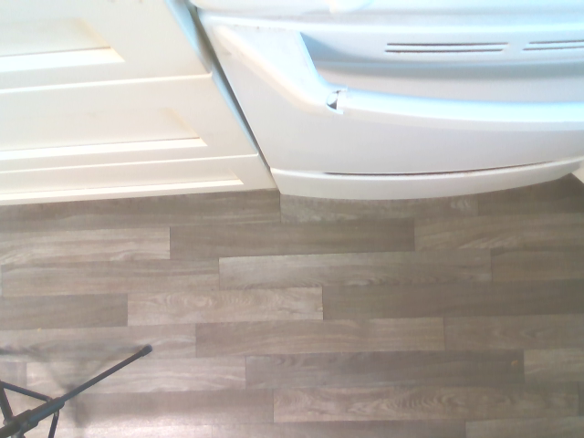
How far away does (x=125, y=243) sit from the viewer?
46.01 inches

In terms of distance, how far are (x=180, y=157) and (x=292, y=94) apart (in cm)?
41.6

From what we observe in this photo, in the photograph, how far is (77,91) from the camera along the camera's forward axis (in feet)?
1.554

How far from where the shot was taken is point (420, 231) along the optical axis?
3.781 ft

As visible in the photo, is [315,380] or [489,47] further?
[315,380]

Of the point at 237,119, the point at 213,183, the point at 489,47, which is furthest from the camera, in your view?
the point at 213,183

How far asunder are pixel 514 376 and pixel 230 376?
1.888 ft

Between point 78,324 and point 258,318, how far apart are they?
379 millimetres

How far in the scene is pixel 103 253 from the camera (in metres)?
1.170

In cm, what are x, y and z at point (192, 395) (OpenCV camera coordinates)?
(-20.8, 37.5, 114.8)

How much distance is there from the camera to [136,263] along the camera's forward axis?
1.165 metres

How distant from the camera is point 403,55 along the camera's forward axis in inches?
14.94

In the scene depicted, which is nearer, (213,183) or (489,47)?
(489,47)

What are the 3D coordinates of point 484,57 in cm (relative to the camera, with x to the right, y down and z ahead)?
(13.1, -10.7, 38.3)

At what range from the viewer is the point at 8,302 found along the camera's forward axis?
118.2 cm

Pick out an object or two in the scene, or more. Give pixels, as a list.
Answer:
- bar handle [437, 124]

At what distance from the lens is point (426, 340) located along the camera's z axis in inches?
44.69

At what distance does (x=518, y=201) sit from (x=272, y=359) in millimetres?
607
